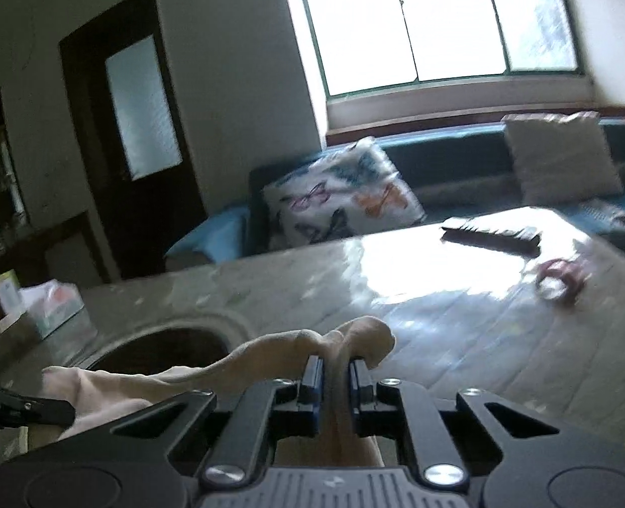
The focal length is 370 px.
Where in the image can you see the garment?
(215, 369)

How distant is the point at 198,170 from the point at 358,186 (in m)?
1.059

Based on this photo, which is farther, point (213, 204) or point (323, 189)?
point (213, 204)

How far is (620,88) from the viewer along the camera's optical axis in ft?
5.587

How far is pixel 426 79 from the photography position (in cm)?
244.4

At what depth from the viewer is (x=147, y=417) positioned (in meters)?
0.077

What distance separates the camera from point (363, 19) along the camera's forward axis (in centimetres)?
235.4

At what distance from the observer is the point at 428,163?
179.9 centimetres

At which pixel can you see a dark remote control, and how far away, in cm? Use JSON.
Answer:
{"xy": [490, 234], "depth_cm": 49.6}

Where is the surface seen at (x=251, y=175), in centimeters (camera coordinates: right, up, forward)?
(-33.6, 43.7, 202.0)

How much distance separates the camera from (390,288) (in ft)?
1.478

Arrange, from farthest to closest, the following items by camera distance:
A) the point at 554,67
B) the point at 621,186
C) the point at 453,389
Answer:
the point at 554,67 > the point at 621,186 > the point at 453,389

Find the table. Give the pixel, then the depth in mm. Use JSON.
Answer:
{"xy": [510, 344], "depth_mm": 290}

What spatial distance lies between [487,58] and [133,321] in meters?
2.832

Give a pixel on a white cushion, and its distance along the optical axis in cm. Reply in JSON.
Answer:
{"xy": [560, 156], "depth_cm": 153.0}

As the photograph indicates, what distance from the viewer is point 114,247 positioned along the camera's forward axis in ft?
8.148

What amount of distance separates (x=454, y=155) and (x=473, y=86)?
934mm

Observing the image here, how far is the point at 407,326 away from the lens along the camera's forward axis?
1.187ft

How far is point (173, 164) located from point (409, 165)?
5.378 ft

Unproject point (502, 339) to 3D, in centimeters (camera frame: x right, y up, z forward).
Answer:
(17.1, -7.6, 30.0)

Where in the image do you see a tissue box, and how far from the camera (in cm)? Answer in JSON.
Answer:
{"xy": [55, 312], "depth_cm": 59.2}

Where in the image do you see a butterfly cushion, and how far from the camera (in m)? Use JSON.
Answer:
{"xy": [339, 199], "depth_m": 1.626}
